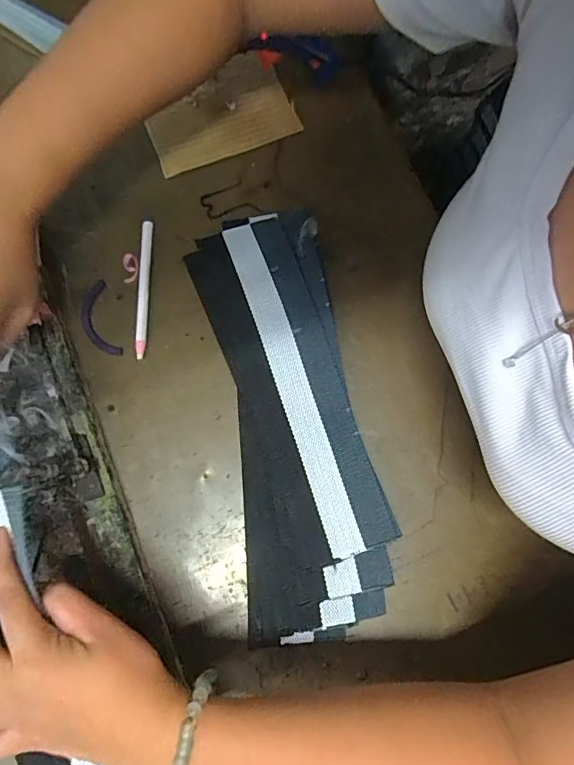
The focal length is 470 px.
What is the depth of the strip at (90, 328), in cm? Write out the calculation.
Edges: (99, 280), (119, 356)
True span parallel to the image plane ≈ 6.7 cm
Span in pixels = √((119 - 99)² + (356 - 280)²) = 79 px
Depth = focal length · true span / span in pixels = 470 · 6.7 / 79 = 39.9 cm
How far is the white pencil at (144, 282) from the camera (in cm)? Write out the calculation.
Edges: (147, 220), (139, 360)
True span parallel to the image plane ≈ 12.1 cm
Span in pixels = √((147 - 139)² + (360 - 220)²) = 140 px
Depth = focal length · true span / span in pixels = 470 · 12.1 / 140 = 40.6 cm
